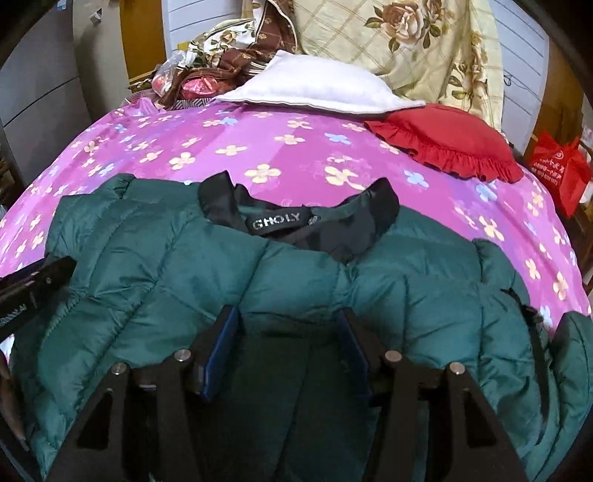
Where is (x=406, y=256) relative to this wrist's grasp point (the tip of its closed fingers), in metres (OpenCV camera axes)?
(0.083, -0.034, 0.013)

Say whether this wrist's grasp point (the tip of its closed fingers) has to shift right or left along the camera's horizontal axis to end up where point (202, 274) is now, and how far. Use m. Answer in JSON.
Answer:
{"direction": "left", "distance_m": 0.043}

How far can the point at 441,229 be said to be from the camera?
15.6 centimetres

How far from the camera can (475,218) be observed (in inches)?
8.61

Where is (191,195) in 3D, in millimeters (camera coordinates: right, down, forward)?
(-85, -52, 186)

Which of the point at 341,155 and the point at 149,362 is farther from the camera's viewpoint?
the point at 341,155

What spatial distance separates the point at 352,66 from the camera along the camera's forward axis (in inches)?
16.83

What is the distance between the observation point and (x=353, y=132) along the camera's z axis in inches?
13.54

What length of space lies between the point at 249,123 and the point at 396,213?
32.9 cm

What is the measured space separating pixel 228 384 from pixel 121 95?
1688 millimetres

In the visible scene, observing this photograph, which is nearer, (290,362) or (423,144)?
(290,362)

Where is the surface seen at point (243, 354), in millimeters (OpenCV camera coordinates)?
(-20, 47, 97)

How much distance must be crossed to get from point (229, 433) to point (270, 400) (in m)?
0.02

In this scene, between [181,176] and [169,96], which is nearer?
[181,176]

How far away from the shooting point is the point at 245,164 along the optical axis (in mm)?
269

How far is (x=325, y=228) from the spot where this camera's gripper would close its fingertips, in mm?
64

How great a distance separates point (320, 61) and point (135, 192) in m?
0.56

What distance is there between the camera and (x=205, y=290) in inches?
4.19

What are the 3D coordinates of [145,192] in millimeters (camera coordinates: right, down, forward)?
(-137, -59, 184)

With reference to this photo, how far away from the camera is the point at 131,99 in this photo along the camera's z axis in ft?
1.92

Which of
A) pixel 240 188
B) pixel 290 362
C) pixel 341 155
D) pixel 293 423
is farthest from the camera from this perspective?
pixel 341 155

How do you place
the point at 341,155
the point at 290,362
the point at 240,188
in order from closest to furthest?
the point at 290,362
the point at 240,188
the point at 341,155

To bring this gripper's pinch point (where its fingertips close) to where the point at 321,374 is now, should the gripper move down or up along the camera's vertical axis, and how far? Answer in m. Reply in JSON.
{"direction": "down", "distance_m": 0.018}

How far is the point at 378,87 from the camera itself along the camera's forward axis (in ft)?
1.19

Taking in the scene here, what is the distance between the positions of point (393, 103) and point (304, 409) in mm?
481

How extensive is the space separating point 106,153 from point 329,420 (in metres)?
0.58

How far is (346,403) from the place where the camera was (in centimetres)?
8.2
